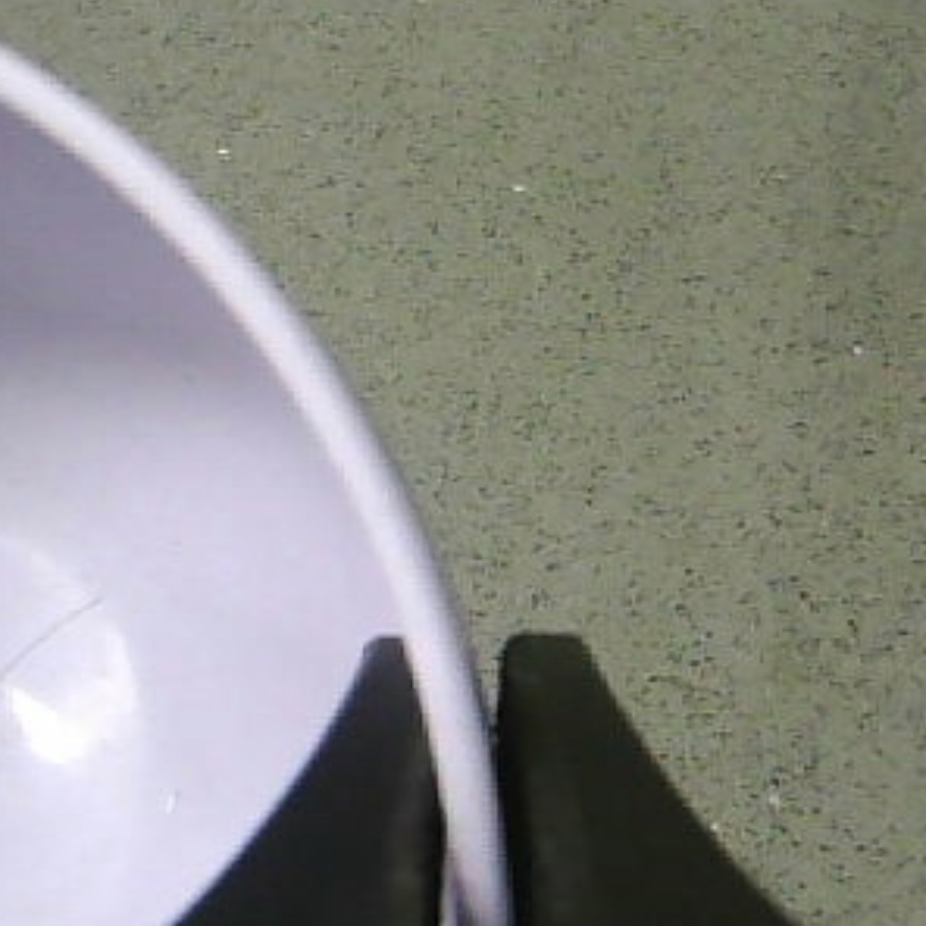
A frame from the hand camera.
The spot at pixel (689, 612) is 0.0 centimetres above the floor.
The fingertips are 30.3 centimetres off the floor.
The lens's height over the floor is 41.4 centimetres.
